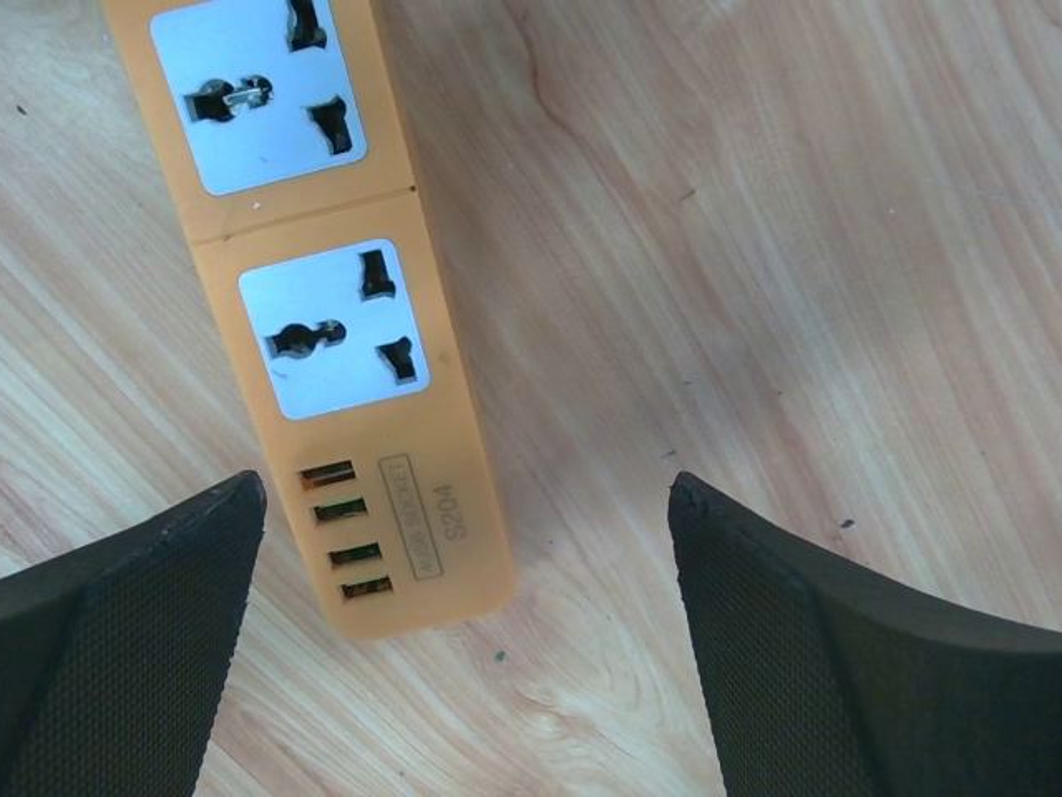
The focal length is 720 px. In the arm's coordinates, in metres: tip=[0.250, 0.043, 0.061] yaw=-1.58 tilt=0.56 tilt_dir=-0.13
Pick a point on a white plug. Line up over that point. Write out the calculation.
White plug: pixel (248, 50)
Spot straight below the gripper: (462, 459)
Gap right in the picture ≈ -0.040 m
Gap up in the picture ≈ 0.086 m
Picture right, in the arm's axes = (cos(yaw), sin(yaw)) = (cos(-1.58), sin(-1.58)) = (-0.009, -1.000)
Picture up, in the arm's axes = (-sin(yaw), cos(yaw)) = (1.000, -0.009)
Move = gap right · picture right + gap up · picture up = -0.040 · (-0.009, -1.000) + 0.086 · (1.000, -0.009) = (0.086, 0.039) m
New position = tip + move = (0.250, 0.043) + (0.086, 0.039) = (0.336, 0.082) m
Length of the move = √(0.086² + 0.039²) = 0.094 m
Lined up to begin with (within 0.02 m)? 0.094 ≥ 0.02, so no
